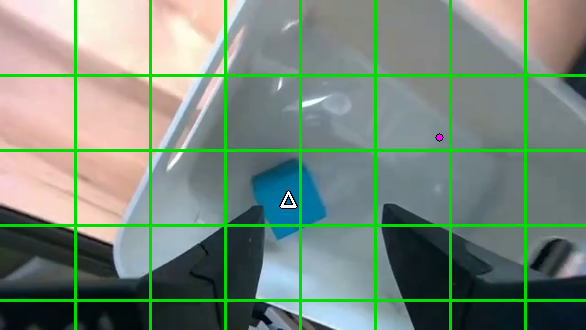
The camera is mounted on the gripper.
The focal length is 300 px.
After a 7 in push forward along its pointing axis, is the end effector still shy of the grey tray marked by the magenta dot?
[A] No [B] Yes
[A]
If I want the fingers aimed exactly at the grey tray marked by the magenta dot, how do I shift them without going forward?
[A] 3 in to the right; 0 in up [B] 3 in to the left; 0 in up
[A]
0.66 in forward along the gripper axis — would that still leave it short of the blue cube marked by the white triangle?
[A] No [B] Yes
[B]
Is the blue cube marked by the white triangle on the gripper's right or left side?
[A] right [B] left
[B]
